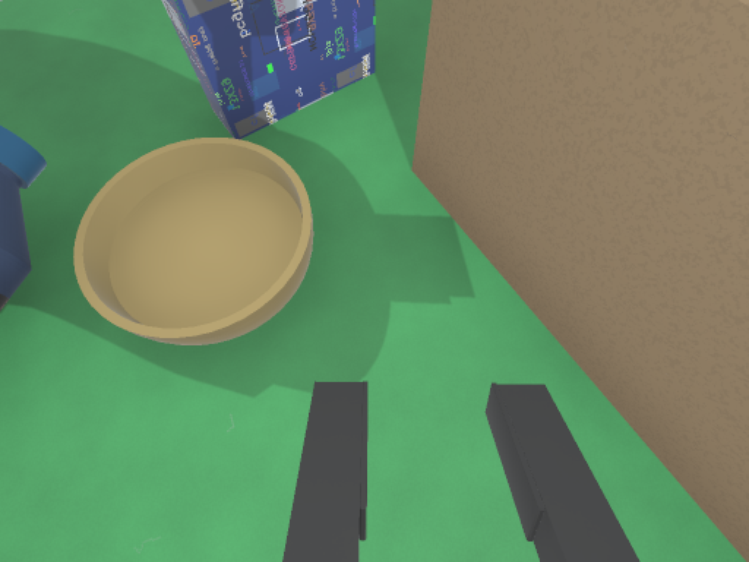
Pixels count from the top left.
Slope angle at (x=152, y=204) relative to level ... 0 deg
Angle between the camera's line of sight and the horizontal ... 65 deg
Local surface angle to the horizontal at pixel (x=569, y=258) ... 90 deg
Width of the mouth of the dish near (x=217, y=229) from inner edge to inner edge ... 0.09 m
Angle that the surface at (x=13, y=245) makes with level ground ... 81 deg
